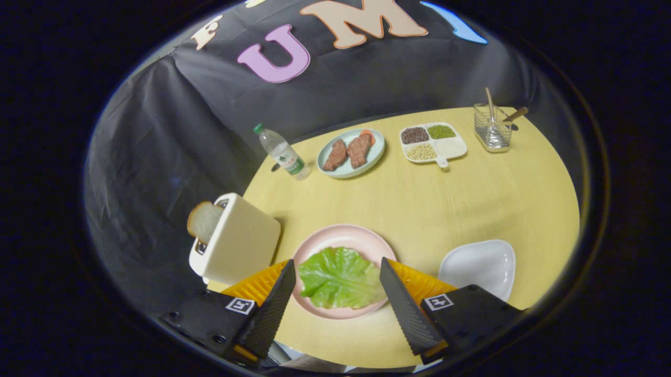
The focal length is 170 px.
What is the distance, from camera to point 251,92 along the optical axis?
56.1 centimetres

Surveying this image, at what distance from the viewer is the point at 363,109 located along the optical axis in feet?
2.01

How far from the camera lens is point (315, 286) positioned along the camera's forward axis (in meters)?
0.26

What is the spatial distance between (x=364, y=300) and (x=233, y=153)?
912 millimetres

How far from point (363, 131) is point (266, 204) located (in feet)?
1.37

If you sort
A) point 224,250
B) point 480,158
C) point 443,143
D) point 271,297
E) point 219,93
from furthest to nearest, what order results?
1. point 219,93
2. point 443,143
3. point 480,158
4. point 224,250
5. point 271,297

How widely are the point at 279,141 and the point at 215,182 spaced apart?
51.7 centimetres

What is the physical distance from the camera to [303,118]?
27.06 inches

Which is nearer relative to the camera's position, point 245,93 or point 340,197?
point 340,197

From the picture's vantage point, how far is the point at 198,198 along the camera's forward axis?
0.60m

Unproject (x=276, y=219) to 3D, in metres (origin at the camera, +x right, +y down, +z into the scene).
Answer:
(-0.180, 0.078, 0.462)

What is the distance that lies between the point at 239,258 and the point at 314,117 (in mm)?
678

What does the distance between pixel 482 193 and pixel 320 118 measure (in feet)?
2.23

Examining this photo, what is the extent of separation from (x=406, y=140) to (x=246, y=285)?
1.554 feet

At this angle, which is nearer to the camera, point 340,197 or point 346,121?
point 340,197

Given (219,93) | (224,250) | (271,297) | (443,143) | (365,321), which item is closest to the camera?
(271,297)

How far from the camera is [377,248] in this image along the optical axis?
0.28 m

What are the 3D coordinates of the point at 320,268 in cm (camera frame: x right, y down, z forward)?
(-3.4, 14.9, 28.0)

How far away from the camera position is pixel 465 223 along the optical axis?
245mm

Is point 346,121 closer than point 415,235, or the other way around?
point 415,235

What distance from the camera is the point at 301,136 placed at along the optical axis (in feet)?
2.54

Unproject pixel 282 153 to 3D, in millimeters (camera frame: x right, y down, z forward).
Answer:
(-159, -132, 445)

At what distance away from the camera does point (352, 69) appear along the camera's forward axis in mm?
454
